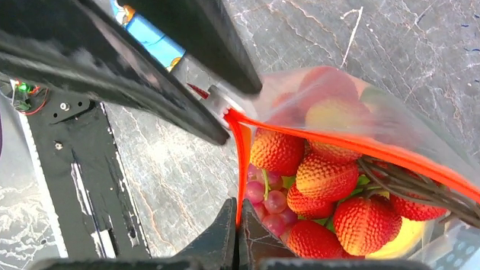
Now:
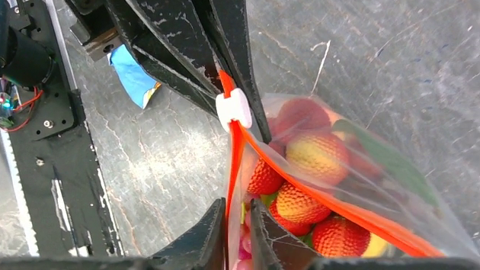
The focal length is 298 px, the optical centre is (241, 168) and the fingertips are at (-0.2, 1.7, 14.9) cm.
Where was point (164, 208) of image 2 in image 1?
[184, 192]
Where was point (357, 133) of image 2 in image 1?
[388, 103]
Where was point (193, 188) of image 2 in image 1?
[214, 171]
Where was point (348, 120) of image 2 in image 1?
[379, 91]
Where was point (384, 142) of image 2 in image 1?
[420, 116]
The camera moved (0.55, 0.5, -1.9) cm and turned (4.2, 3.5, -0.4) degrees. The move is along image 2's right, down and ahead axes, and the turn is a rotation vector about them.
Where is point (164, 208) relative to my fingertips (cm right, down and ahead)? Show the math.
Same point in image 1: (184, 192)
Lens distortion: small
With the camera's turn undone = (184, 192) rotated by (-4.2, -3.5, 0.4) degrees = (164, 214)
Disparity in y = 214 − 208 = 6 px, too small to triangulate
Depth by eye ≈ 37.4 cm
Right of the camera = (x − centre x) × depth / focal length = (164 − 241) × 37.4 / 298 = -9.7 cm
Down from the camera = (y − centre y) × depth / focal length = (208 − 168) × 37.4 / 298 = 5.0 cm
Offset = (right, down, depth) − fingertips = (-9.7, 5.0, 37.4) − (-0.2, 1.7, 14.9) = (-9.5, 3.3, 22.5) cm
Between the fingers? no
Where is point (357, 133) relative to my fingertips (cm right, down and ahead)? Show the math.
Same point in image 1: (388, 103)
Lens distortion: small
With the camera's turn undone = (388, 103) rotated by (-4.2, -3.5, 0.4) degrees = (365, 128)
Disparity in x = 365 − 357 = 8 px, too small to triangulate
Depth by eye ≈ 34.5 cm
Right of the camera = (x − centre x) × depth / focal length = (357 − 241) × 34.5 / 298 = 13.4 cm
Down from the camera = (y − centre y) × depth / focal length = (133 − 168) × 34.5 / 298 = -4.1 cm
Offset = (right, down, depth) − fingertips = (13.4, -4.1, 34.5) − (-0.2, 1.7, 14.9) = (13.6, -5.8, 19.6) cm
Between the fingers? no
